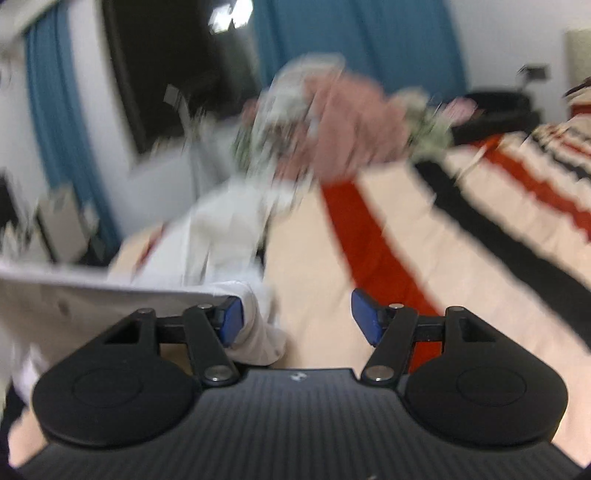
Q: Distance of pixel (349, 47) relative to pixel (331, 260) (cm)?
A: Looks like 155.1 centimeters.
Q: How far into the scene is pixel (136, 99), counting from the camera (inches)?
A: 58.5 inches from the camera.
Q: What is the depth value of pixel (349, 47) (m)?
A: About 1.385 meters from the camera.
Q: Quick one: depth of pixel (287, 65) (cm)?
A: About 139.7 centimeters from the camera.
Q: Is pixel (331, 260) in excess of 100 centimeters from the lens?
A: no
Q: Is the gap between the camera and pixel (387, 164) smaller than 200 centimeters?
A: yes
